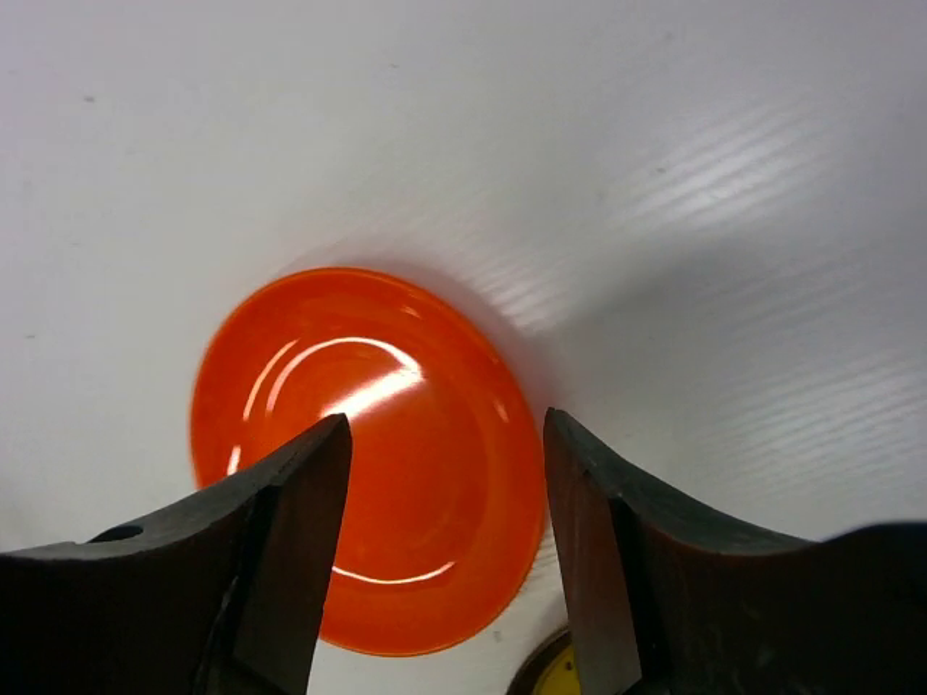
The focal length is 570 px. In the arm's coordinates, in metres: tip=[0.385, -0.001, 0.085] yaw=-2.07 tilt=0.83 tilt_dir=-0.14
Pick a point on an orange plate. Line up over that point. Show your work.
Orange plate: at (442, 524)
Where the gripper would land: (502, 393)
Offset right in the picture ≈ -0.027 m
Offset up in the picture ≈ -0.053 m
Picture right, in the arm's axes = (cos(yaw), sin(yaw)) = (cos(-2.07), sin(-2.07)) = (-0.479, -0.878)
Picture up, in the arm's axes = (-sin(yaw), cos(yaw)) = (0.878, -0.479)
Move = offset right * picture right + offset up * picture up = -0.027 * (-0.479, -0.878) + (-0.053) * (0.878, -0.479) = (-0.034, 0.049) m
Goal = tip + move = (0.385, -0.001) + (-0.034, 0.049) = (0.351, 0.048) m
Distance to move = sqrt((-0.034)^2 + 0.049^2) = 0.060 m
Lined up before moving (within 0.02 m)? 0.060 >= 0.02, so no
